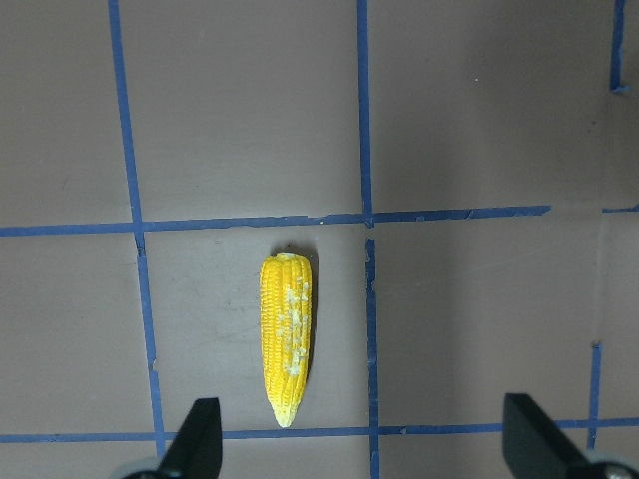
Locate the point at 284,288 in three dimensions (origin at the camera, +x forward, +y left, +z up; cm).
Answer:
(44.0, 3.8, -4.8)

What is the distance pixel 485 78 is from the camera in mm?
447

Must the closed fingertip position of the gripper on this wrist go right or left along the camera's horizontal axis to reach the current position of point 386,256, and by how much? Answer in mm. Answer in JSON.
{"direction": "right", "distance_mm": 54}

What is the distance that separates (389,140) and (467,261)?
0.149 m

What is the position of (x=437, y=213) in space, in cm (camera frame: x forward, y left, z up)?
(47.1, -11.6, 2.6)

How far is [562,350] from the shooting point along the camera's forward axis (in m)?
0.493

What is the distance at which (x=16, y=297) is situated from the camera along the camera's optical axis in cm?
49.4

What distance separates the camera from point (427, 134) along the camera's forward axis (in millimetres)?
457

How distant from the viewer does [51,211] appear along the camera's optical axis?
0.477 metres

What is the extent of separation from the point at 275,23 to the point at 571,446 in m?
0.432

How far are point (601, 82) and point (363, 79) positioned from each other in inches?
9.07

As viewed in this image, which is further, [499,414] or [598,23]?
[499,414]

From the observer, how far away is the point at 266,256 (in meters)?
0.482

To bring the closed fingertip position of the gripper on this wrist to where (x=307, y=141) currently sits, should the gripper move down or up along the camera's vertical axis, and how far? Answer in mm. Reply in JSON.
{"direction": "up", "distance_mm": 156}

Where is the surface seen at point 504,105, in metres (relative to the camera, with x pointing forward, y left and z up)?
(0.451, -0.177, 0.131)

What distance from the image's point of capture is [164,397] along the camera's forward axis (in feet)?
1.677

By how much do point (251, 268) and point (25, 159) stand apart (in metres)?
0.254

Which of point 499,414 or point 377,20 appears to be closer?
point 377,20

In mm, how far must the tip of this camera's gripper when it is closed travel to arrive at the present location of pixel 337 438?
391

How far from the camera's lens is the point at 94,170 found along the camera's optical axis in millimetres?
469

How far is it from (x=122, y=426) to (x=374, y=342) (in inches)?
11.78

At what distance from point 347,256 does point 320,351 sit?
10.9cm

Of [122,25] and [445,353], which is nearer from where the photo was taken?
[122,25]

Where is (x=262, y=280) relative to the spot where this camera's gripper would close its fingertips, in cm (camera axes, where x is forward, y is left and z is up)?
(29.1, 7.2, 1.7)

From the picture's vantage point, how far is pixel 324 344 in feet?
1.631
